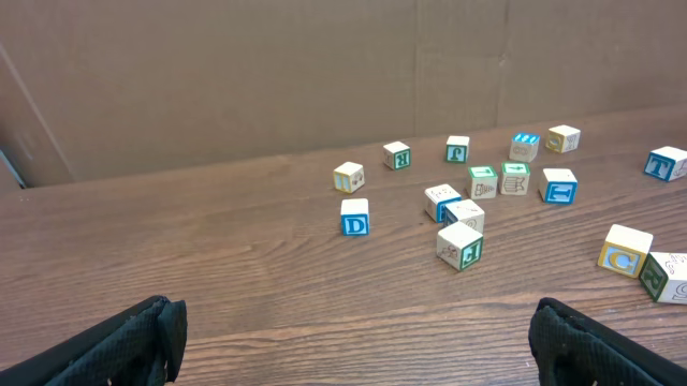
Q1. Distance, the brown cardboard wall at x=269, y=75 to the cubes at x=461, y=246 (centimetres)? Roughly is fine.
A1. Best guess: 42 centimetres.

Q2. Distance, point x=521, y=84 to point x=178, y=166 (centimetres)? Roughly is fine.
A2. Best guess: 63 centimetres.

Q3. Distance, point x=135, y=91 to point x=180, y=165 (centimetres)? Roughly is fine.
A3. Best guess: 15 centimetres.

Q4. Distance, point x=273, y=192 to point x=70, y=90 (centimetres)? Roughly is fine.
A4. Best guess: 40 centimetres.

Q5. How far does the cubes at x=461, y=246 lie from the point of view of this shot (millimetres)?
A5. Looks like 320 millimetres.

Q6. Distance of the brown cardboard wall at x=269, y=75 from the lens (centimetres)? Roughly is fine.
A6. Maybe 57 centimetres.

